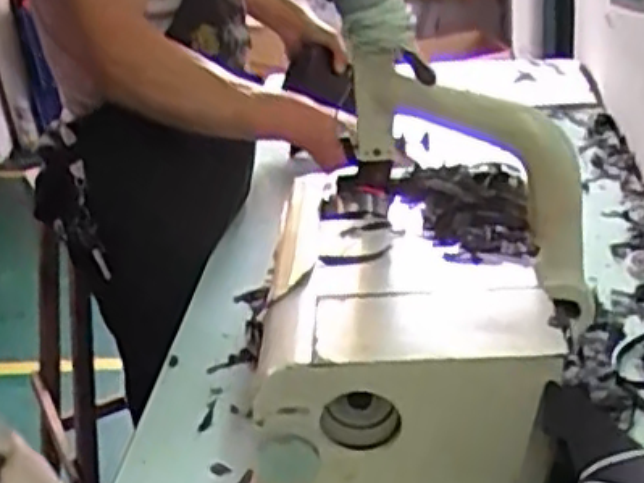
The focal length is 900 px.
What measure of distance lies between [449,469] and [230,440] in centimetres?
19.7

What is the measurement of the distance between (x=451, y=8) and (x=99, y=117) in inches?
54.31

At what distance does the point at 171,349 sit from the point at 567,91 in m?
0.725

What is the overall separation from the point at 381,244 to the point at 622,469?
0.266m

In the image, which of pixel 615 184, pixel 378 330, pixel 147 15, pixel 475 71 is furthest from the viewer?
pixel 475 71

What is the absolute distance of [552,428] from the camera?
0.619 metres

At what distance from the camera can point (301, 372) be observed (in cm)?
62.6

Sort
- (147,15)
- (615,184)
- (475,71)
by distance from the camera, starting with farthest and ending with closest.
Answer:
(475,71) > (615,184) > (147,15)

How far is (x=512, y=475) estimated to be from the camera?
652 millimetres

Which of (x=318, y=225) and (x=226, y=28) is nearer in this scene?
(x=318, y=225)

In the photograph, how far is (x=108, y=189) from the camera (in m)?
0.978

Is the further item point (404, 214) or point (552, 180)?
point (404, 214)

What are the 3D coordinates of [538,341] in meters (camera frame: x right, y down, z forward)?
(0.149, 0.069, 0.616)

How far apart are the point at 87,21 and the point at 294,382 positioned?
448 millimetres

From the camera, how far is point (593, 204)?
105.0 cm

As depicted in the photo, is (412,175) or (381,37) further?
(412,175)

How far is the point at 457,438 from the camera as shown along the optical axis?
2.127ft

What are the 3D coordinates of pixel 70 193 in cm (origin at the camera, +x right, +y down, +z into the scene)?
(-29.0, -5.6, 104.0)

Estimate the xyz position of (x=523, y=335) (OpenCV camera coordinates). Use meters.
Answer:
(0.141, 0.065, 0.623)

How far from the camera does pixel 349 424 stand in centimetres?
66.9

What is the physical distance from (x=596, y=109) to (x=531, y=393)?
72.4 centimetres

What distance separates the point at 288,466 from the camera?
0.640 metres

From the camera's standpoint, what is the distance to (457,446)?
65.1cm
